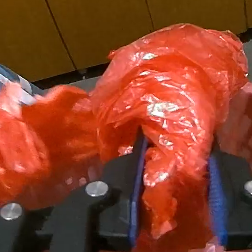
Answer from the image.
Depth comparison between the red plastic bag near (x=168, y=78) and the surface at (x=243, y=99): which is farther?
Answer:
It would be the surface at (x=243, y=99).
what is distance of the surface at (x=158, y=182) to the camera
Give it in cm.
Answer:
9.2cm from the camera.
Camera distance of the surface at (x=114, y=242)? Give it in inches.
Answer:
That's 2.8in.
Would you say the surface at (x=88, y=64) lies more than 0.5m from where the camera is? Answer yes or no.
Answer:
Yes.
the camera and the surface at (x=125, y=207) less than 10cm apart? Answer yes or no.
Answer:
Yes.
